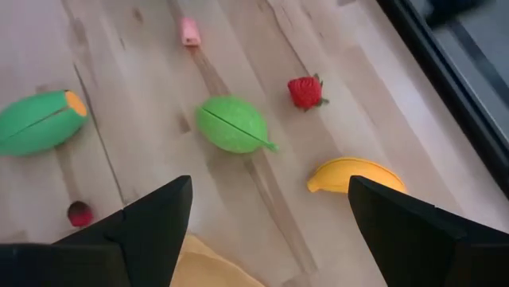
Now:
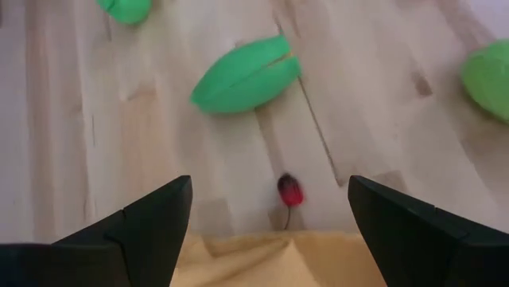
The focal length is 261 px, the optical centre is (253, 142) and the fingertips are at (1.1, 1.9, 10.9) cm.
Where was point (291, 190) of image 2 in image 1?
[79, 215]
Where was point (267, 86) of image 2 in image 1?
[52, 131]
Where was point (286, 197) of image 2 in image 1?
[75, 221]
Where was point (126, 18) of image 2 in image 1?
out of view
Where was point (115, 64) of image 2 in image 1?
out of view
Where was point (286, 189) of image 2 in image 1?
[74, 215]
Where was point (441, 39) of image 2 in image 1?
[196, 90]
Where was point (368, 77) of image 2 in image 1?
[147, 118]
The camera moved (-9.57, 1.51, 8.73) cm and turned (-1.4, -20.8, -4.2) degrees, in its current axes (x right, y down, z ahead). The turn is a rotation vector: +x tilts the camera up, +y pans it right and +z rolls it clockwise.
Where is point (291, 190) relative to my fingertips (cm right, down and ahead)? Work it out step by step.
In image 1: (79, 215)
Lens distortion: small
Without the rotation = (79, 215) rotated by (1.4, 20.8, 4.2) degrees = (190, 190)
Parallax in x = 190 − 291 = -101 px
Pixels from centre = 190 − 253 = -63 px
Depth = (focal length × move right − pixels from centre × move ahead) / parallax = (261 × (-9.57) − (-63) × 8.73) / (-101) = (-2497.77 − (-549.99)) / (-101) = -1947.78 / (-101) = 19.3 cm
Right of the camera = (x − centre x) × depth / focal length = (291 − 253) × 19.3 / 261 = 2.8 cm
Down from the camera = (y − centre y) × depth / focal length = (190 − 142) × 19.3 / 261 = 3.5 cm
From the fingertips = (right, down, depth) − fingertips = (2.8, 3.5, 19.3) − (1.1, 1.9, 10.9) = (1.7, 1.6, 8.4) cm
Between the fingers? no
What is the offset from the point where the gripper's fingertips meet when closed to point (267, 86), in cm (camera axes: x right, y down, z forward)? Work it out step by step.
In image 1: (52, 131)
Lens distortion: small
Without the rotation = (52, 131) rotated by (1.4, 20.8, 4.2) degrees = (175, 118)
Parallax in x = 175 − 267 = -92 px
Pixels from centre = 175 − 253 = -78 px
Depth = (focal length × move right − pixels from centre × move ahead) / parallax = (261 × (-9.57) − (-78) × 8.73) / (-92) = (-2497.77 − (-680.94)) / (-92) = -1816.83 / (-92) = 19.7 cm
Right of the camera = (x − centre x) × depth / focal length = (267 − 253) × 19.7 / 261 = 1.1 cm
Down from the camera = (y − centre y) × depth / focal length = (86 − 142) × 19.7 / 261 = -4.2 cm
From the fingertips = (right, down, depth) − fingertips = (1.1, -4.2, 19.7) − (1.1, 1.9, 10.9) = (0.0, -6.1, 8.8) cm
Between the fingers? no
